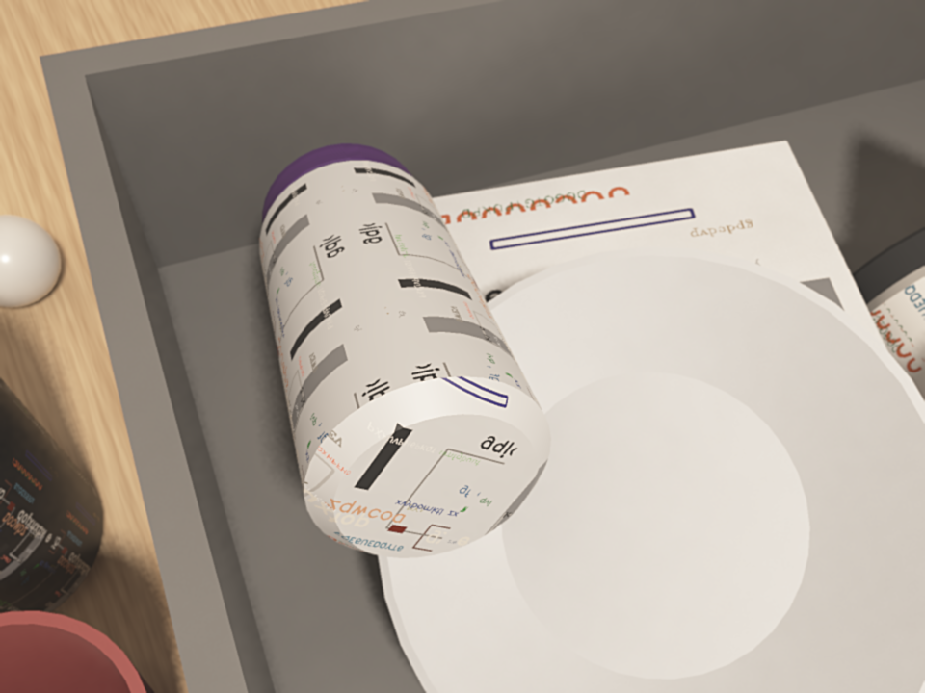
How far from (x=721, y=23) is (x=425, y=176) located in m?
0.157

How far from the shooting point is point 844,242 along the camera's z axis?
1.424 ft

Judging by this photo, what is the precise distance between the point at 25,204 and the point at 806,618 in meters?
0.376

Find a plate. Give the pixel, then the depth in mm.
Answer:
[689, 497], 261 mm

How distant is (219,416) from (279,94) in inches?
5.33

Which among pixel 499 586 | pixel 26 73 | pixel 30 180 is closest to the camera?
pixel 499 586

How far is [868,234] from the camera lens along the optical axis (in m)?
0.439

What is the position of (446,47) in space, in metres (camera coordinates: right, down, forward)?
(-0.006, -0.121, 0.329)

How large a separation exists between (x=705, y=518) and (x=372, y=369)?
0.131 metres

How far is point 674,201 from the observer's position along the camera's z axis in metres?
0.351

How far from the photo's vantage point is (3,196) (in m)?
0.390

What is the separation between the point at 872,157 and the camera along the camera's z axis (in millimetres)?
467

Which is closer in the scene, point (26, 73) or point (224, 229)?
point (224, 229)

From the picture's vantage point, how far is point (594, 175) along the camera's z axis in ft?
1.203

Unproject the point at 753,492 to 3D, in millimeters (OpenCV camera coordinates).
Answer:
(92, 46, 257)

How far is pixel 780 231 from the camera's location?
33.4cm

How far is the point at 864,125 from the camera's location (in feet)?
1.573

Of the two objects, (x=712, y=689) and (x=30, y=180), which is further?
(x=30, y=180)
